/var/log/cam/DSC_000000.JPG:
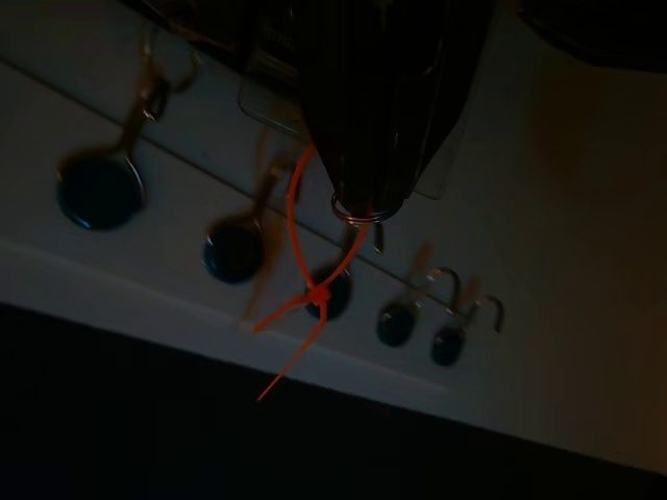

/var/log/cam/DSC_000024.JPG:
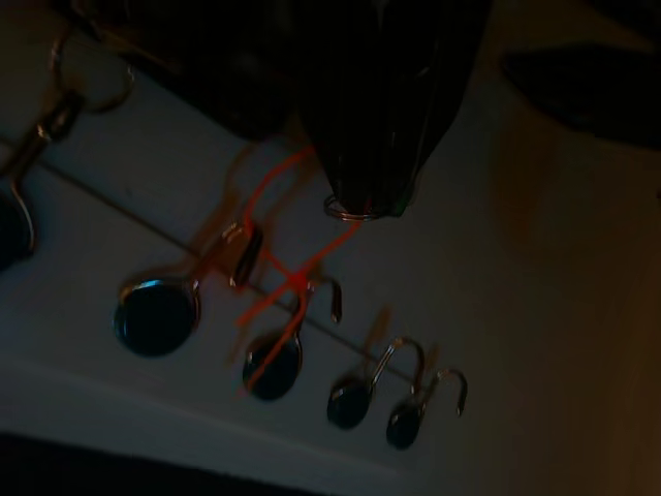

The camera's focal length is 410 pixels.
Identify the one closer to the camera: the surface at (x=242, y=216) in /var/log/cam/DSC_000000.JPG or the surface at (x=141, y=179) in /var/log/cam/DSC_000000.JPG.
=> the surface at (x=141, y=179) in /var/log/cam/DSC_000000.JPG
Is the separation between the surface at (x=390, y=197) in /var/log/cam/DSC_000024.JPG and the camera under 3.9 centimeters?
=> no
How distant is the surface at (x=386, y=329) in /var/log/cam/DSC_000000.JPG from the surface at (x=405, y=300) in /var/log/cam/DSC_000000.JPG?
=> Close to 2.0 centimeters.
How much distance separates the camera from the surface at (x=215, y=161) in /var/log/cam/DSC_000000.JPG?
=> It's 15.7 centimeters away.
